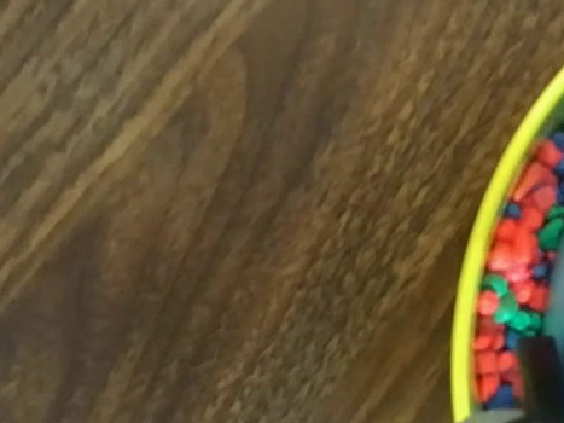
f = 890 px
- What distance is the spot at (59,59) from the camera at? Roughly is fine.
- 22 centimetres
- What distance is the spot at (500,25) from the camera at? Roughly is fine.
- 24 centimetres
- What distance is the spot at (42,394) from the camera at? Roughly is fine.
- 22 centimetres
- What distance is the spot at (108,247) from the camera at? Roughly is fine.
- 23 centimetres
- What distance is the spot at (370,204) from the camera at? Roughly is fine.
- 23 centimetres
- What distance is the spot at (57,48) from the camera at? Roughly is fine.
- 22 centimetres
